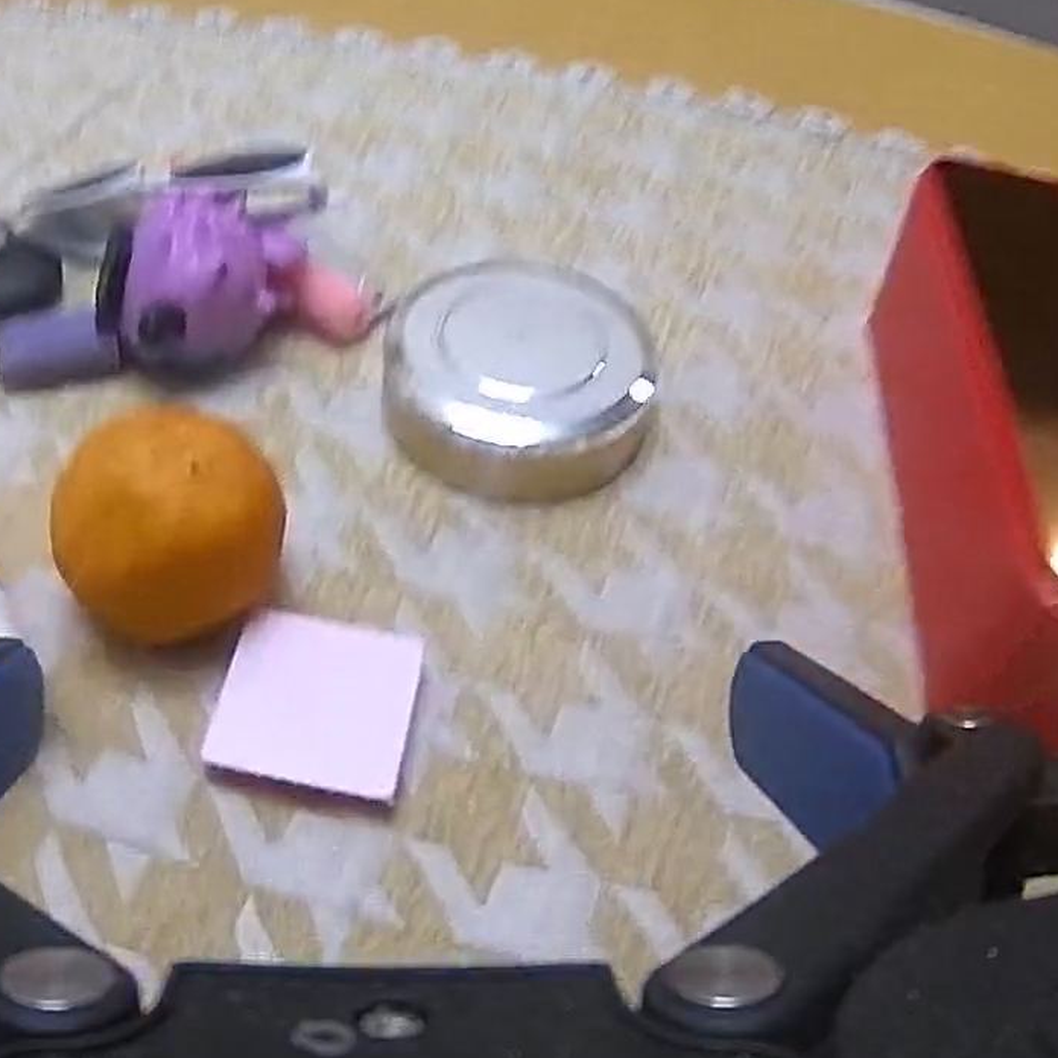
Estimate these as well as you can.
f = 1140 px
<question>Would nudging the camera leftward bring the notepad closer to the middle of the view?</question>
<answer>Yes.</answer>
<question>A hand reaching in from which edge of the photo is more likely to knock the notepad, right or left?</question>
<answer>Left.</answer>
